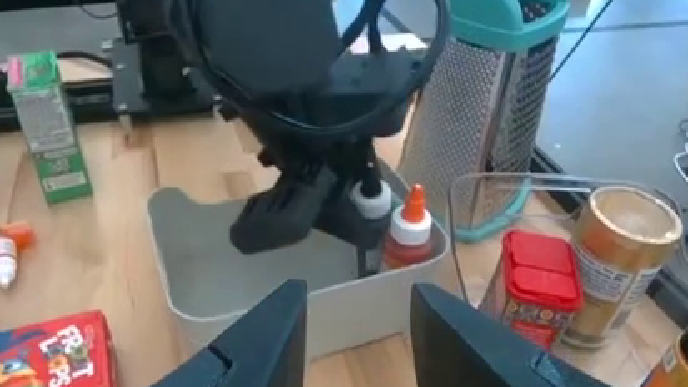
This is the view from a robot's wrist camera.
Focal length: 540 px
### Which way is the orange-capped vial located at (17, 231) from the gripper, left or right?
left

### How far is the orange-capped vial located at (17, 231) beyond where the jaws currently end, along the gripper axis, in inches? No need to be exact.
13

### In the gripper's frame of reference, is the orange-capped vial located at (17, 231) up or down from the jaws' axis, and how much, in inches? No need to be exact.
5 down

